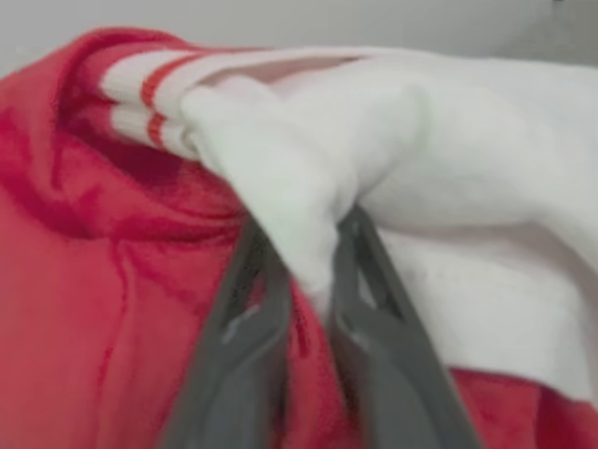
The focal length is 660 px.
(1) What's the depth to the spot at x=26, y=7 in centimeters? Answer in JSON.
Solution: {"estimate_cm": 41.1}
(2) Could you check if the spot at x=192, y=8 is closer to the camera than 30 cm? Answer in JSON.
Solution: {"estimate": false}
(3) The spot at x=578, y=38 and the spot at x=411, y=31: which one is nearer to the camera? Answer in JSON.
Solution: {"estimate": "spot at x=578, y=38"}
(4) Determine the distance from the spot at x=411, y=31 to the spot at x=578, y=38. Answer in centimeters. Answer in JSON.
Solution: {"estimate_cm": 16.4}
